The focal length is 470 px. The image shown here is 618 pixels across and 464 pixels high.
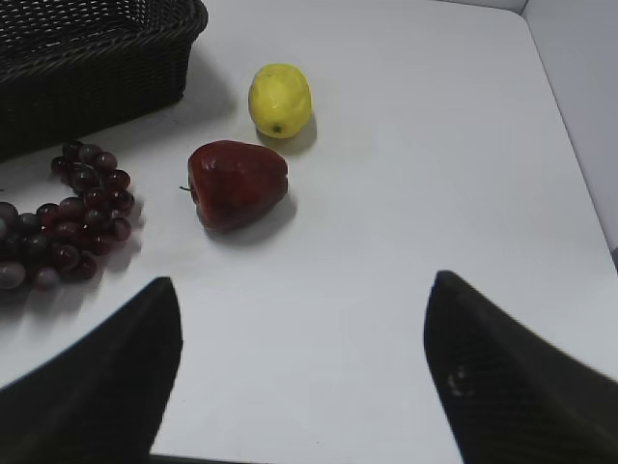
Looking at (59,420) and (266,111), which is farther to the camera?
(266,111)

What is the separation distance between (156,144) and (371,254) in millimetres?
230

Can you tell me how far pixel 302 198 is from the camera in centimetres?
43.1

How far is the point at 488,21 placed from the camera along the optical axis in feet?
2.064

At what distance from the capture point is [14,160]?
428 mm

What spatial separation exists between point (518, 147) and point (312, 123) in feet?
0.701

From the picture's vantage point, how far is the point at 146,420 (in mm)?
96

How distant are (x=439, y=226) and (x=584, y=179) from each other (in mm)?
173

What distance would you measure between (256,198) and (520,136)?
303 mm

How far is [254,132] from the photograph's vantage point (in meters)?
0.476

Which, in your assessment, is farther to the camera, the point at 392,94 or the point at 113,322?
the point at 392,94

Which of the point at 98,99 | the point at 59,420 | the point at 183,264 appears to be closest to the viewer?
the point at 59,420

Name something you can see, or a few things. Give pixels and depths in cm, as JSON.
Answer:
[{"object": "dark red apple", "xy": [237, 185], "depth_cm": 36.1}, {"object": "small bright yellow dimpled lemon", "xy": [281, 100], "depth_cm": 42.7}]

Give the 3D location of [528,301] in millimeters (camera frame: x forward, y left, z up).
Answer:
(386, -176, -70)

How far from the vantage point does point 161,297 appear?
104mm

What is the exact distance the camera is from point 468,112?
1.700ft

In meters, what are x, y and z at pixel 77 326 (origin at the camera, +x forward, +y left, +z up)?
(0.345, 0.169, -0.081)

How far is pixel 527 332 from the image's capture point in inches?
3.62
